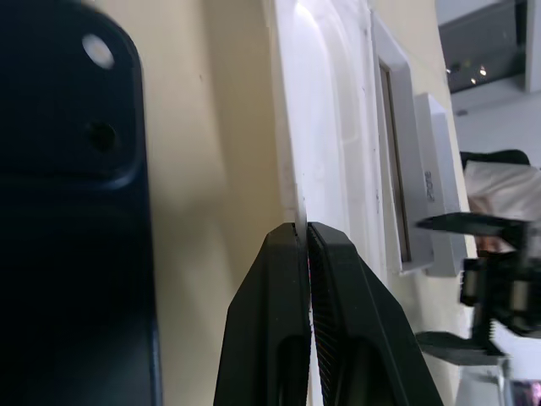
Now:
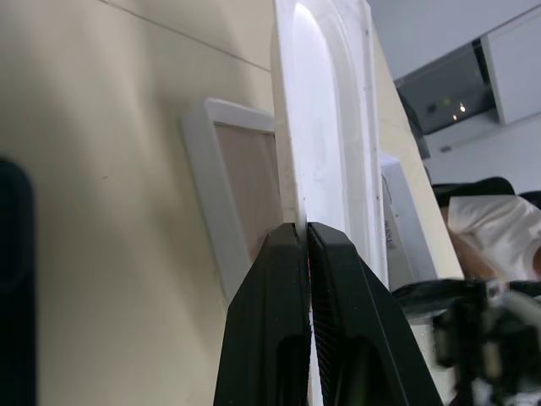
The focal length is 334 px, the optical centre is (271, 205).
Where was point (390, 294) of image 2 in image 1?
on the gripper
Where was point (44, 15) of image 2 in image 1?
out of view
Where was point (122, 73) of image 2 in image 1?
out of view
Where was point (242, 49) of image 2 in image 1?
out of view
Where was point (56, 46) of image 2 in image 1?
out of view
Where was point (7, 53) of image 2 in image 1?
out of view
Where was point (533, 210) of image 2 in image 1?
out of view
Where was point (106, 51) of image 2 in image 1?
out of view
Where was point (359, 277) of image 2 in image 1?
on the gripper
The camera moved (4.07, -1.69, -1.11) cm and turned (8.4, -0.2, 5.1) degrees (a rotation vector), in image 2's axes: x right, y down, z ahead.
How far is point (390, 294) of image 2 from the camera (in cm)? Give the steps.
Match in image 1: it moves with the camera, so can't triangulate
Estimated depth ≈ 6.8 cm
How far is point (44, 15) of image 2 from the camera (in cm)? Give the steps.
Match in image 1: out of view, so can't triangulate
Estimated depth ≈ 13.1 cm
